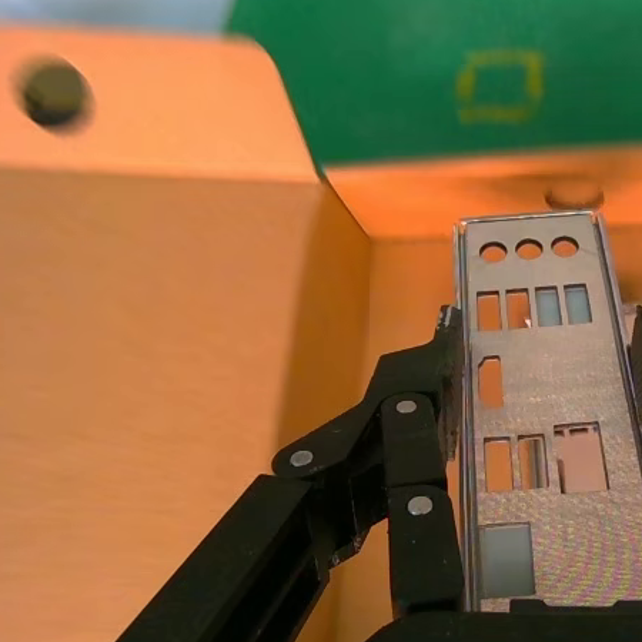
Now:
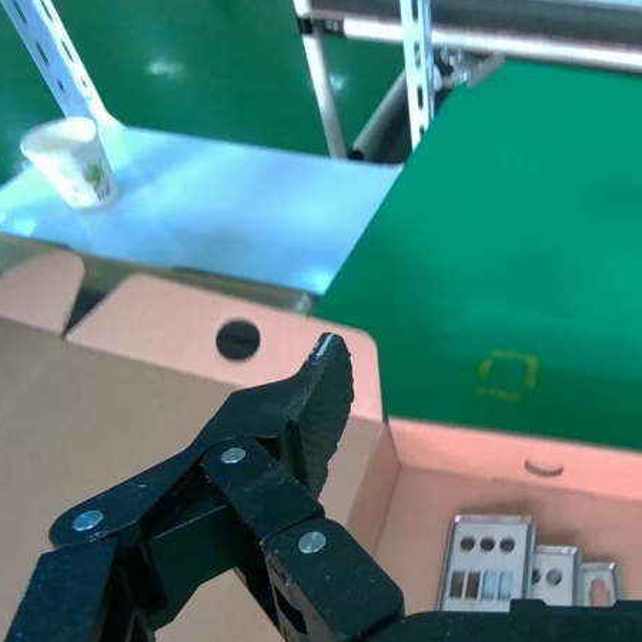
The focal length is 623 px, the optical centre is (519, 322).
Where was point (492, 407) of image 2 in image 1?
[486, 134]
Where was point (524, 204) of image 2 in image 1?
out of view
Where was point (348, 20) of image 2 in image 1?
out of view
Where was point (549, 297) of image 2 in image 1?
out of view
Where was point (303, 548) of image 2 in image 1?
on the gripper
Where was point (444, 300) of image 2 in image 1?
out of view
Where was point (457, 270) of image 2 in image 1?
out of view
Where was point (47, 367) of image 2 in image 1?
out of view
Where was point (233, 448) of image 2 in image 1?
on the gripper
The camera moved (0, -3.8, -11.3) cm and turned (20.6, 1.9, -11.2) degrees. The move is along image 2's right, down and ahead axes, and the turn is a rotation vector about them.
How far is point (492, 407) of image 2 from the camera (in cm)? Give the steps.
In image 1: (486, 134)
Lens distortion: small
With the camera's turn undone = (486, 134) rotated by (-20.6, -1.9, 11.2) degrees = (481, 357)
Parallax in y = 357 - 407 = -50 px
Pixels from centre = 357 - 322 = 35 px
Depth = (focal length × move down - pixels from centre × move ahead) / parallax = (623 × (-3.8) - 35 × (-11.3)) / (-50) = (-2367.4 - (-395.5)) / (-50) = -1971.9 / (-50) = 39.4 cm
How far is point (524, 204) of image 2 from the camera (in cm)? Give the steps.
In image 1: out of view, so can't triangulate
Depth by eye ≈ 52.6 cm
